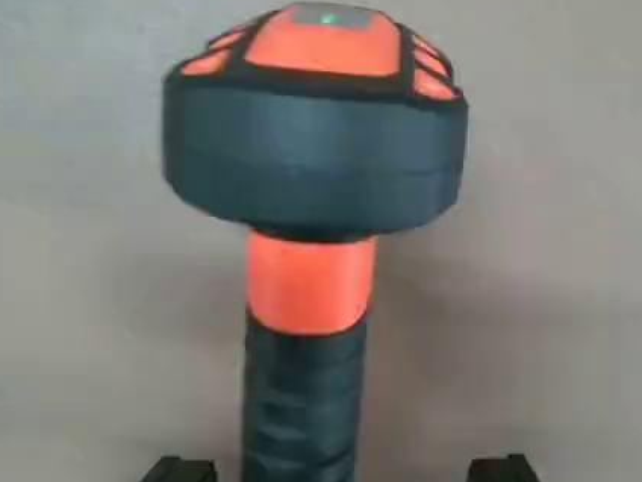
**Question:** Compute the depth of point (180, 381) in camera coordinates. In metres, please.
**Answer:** About 0.216 m

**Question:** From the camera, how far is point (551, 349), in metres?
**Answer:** About 0.208 m

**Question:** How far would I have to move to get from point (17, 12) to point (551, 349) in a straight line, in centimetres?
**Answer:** About 21.7 cm

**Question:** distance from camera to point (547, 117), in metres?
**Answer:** About 0.201 m

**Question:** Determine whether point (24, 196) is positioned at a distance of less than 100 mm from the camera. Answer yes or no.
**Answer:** No

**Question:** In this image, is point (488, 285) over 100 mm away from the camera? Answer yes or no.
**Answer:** Yes

